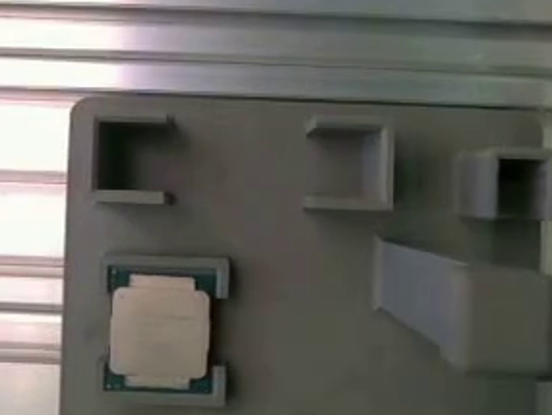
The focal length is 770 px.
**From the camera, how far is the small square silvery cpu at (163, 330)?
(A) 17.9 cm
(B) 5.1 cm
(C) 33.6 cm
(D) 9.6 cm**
(C) 33.6 cm

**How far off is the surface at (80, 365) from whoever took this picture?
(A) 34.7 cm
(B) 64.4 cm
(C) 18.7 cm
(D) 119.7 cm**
(A) 34.7 cm

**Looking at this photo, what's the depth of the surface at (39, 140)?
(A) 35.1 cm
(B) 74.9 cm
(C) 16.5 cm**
(A) 35.1 cm

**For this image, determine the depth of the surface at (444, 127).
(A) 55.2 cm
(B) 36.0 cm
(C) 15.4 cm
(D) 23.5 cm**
(B) 36.0 cm

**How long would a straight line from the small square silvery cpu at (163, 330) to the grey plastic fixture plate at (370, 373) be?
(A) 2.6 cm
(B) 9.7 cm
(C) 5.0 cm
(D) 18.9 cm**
(B) 9.7 cm

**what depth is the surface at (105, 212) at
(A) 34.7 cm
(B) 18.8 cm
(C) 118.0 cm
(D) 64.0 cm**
(A) 34.7 cm

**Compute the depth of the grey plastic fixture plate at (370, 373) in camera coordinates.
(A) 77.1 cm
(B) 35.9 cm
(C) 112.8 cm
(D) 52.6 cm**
(B) 35.9 cm

